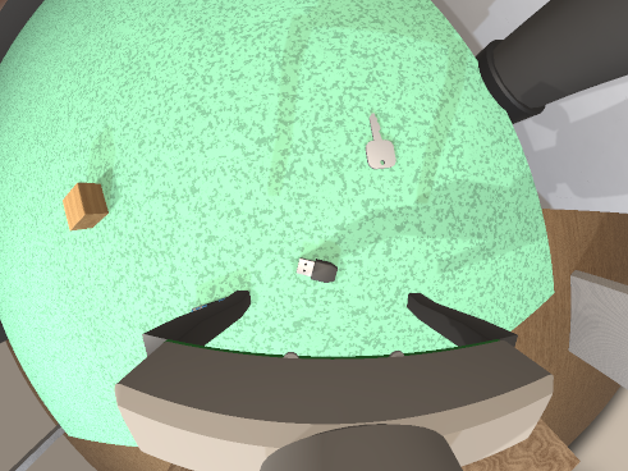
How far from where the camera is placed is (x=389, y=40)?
0.171 meters

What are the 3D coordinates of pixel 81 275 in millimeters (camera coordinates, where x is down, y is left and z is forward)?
(48, 280, 202)

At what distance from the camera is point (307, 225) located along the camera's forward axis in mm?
191

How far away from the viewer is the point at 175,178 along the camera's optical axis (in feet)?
0.619

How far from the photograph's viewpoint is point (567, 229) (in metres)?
0.905

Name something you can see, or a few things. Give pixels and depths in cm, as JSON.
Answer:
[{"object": "USB stick", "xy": [317, 269], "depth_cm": 18.5}, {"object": "cube", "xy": [85, 206], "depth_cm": 16.1}, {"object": "key", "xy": [379, 147], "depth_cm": 18.0}]

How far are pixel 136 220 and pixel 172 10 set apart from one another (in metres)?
0.246

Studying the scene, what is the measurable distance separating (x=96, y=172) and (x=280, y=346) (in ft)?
0.868

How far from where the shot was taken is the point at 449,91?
0.175 metres

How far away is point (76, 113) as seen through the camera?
18.1cm

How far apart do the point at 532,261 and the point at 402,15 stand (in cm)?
28.6

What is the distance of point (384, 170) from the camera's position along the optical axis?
0.185 metres

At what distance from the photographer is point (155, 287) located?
0.200m

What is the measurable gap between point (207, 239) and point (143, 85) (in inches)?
7.09

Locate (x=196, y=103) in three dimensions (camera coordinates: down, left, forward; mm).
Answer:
(-117, 104, 181)
